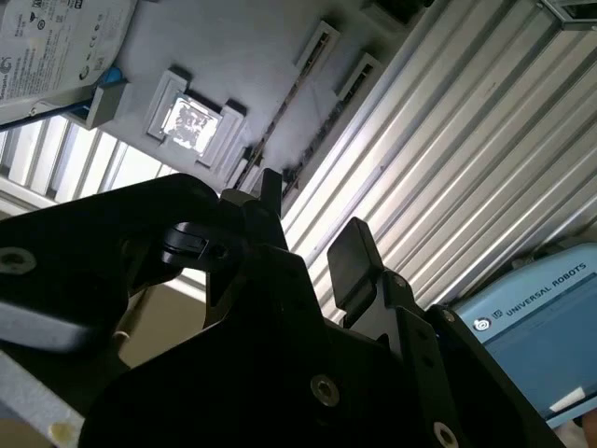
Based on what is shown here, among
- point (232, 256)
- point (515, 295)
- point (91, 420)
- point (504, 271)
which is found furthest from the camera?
point (504, 271)

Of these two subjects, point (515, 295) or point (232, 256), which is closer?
point (232, 256)

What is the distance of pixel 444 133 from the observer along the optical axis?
302 millimetres

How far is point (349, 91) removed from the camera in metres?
0.264

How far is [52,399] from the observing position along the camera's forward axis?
5.6 cm

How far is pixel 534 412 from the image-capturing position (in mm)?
84

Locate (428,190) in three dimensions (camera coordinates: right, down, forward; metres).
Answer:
(0.116, -0.029, 0.326)

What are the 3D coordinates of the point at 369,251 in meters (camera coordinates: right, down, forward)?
(0.026, 0.010, 0.133)

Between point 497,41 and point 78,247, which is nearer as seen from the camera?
point 78,247

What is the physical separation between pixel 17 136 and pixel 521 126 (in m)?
0.418

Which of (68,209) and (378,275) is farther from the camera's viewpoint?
(378,275)

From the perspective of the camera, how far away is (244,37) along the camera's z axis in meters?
0.262

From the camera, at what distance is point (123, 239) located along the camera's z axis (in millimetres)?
80

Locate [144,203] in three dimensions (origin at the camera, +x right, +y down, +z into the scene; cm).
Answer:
(-3.9, -0.5, 9.3)

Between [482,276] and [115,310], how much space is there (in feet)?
1.241

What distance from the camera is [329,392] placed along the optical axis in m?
0.063

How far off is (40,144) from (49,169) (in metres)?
0.023

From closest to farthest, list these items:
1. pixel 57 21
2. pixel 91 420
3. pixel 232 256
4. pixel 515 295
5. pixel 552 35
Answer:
pixel 91 420
pixel 232 256
pixel 57 21
pixel 552 35
pixel 515 295

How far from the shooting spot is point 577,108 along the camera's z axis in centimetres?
29.2

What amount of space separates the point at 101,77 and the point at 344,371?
0.897ft

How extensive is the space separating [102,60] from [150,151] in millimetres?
78

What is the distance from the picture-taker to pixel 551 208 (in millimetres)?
335

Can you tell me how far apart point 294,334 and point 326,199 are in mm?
265
